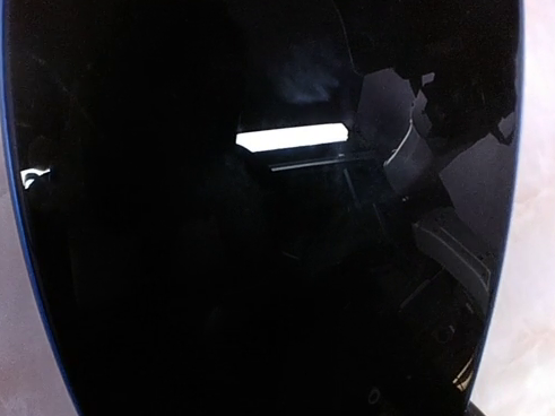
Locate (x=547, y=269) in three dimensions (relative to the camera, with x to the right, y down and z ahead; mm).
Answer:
(103, 23, 127)

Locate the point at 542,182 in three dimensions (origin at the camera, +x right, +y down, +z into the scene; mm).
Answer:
(103, -11, 132)

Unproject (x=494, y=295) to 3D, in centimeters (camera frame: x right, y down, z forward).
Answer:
(7.4, 3.0, 12.0)

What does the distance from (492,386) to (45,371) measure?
0.142 metres

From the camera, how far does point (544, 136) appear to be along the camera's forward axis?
0.136 metres

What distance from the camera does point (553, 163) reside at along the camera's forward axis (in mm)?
135

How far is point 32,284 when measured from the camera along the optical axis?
3.72 inches

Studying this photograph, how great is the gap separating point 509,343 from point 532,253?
0.113ft

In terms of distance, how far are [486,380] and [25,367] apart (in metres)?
0.146

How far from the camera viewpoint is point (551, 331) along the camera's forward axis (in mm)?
124

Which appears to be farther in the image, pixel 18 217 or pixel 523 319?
pixel 523 319

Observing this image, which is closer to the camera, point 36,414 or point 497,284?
point 36,414

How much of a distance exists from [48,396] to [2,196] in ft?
0.189

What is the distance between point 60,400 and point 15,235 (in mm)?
47

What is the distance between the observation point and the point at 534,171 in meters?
0.131

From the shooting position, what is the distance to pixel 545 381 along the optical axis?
0.120 metres

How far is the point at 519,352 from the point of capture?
120 mm

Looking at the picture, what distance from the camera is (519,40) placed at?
14.2cm

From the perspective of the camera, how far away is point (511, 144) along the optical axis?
0.130m

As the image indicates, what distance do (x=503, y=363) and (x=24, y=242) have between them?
0.158 metres
